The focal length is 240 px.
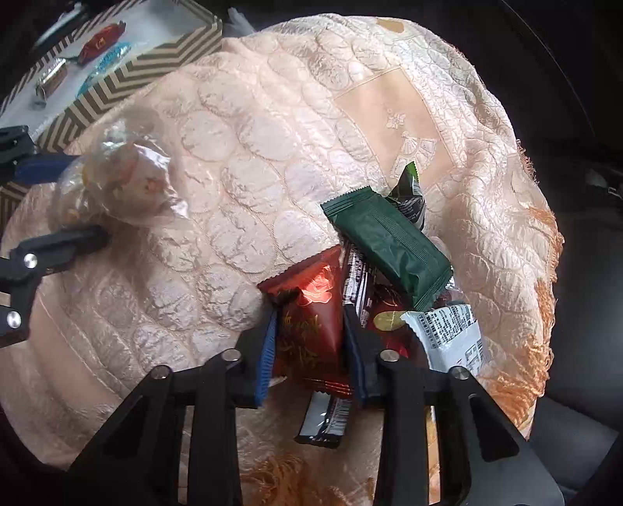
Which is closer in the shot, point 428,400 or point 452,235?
point 428,400

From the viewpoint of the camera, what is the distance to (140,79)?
0.121 metres

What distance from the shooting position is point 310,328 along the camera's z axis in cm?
9.8

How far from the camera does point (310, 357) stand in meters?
0.097

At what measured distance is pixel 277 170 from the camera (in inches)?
5.57

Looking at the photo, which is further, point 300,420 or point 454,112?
point 454,112

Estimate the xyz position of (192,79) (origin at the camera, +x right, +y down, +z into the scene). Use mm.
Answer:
(-88, -133, 131)

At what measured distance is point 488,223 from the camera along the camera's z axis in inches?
6.60

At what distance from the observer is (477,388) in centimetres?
5.5

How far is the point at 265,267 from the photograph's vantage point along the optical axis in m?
0.135

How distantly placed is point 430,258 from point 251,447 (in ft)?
0.581

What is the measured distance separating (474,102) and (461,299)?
0.315 meters

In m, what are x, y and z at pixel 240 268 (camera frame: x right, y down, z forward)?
(-0.038, 0.008, 0.131)

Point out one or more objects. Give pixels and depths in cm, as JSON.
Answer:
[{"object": "dark bar", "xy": [327, 420], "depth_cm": 10.4}, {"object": "green packet", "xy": [389, 241], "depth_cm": 14.7}, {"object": "white printed packet", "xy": [447, 331], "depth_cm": 11.3}, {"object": "red snack packet", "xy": [311, 280], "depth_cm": 10.8}]

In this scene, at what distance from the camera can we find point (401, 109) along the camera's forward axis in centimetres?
19.9

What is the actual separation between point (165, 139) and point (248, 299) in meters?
0.114

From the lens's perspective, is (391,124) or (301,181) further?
(391,124)

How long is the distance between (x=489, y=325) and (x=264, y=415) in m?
0.176
